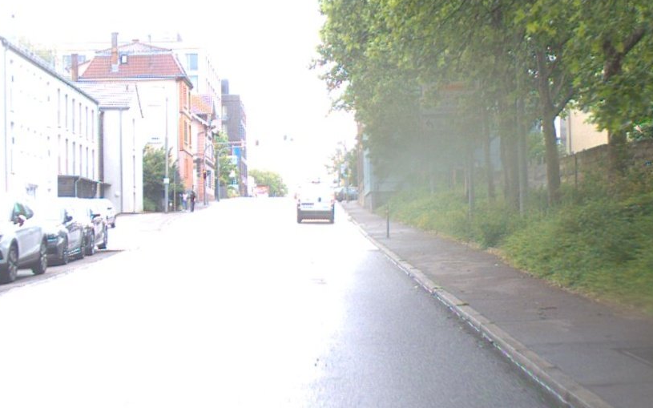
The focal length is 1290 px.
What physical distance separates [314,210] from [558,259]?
164ft

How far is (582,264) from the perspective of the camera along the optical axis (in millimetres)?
19968

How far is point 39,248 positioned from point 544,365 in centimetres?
1566

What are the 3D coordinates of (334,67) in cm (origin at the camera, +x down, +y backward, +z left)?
(-352, -3501, -21)

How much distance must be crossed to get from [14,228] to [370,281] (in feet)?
21.5

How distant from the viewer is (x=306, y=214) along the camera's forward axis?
69.9m

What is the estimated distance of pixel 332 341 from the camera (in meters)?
13.7

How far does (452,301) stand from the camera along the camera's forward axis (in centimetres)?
1849

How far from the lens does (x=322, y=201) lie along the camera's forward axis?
69861 millimetres

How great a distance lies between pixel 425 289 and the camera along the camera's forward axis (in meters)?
21.2

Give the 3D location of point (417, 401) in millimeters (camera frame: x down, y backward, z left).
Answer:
(1427, -9783, -690)

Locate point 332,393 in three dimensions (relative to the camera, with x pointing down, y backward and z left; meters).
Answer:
(1.40, -10.10, -0.05)

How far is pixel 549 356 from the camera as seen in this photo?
1177 centimetres

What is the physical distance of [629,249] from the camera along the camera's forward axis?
18068 mm

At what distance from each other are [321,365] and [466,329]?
3.88 m

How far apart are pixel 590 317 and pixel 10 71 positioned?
47.8 m

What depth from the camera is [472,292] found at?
19.2 m

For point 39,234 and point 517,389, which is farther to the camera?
point 39,234

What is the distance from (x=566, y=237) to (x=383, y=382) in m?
11.9
